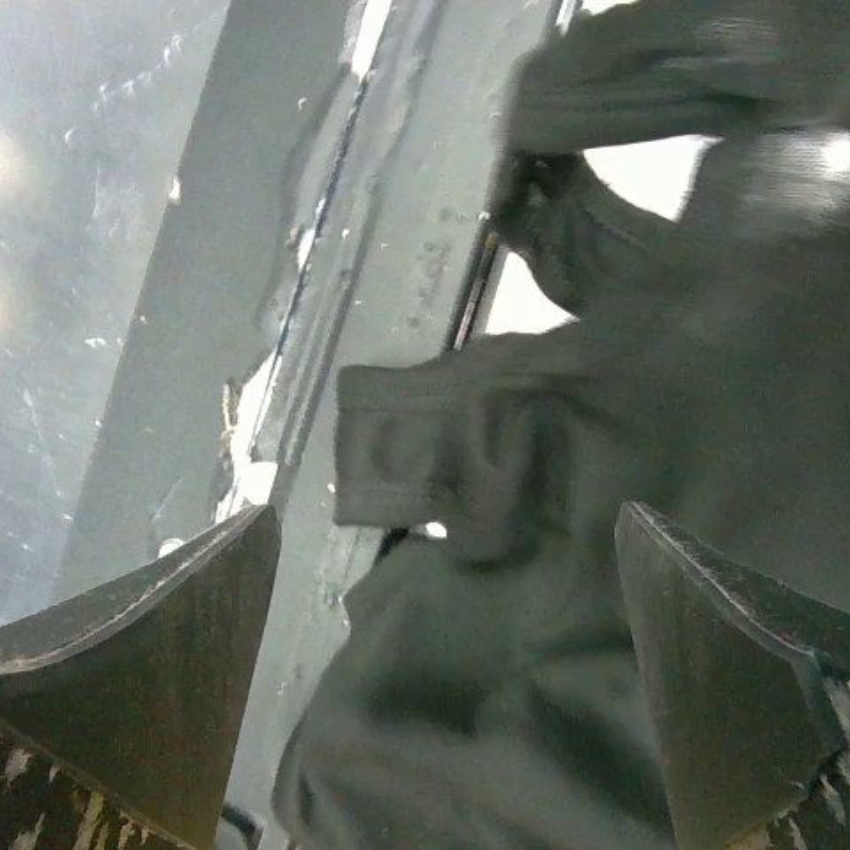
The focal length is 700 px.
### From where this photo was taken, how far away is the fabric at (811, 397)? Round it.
~20 centimeters

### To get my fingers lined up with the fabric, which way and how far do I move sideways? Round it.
10 centimeters to the right

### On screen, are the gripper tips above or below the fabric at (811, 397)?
below

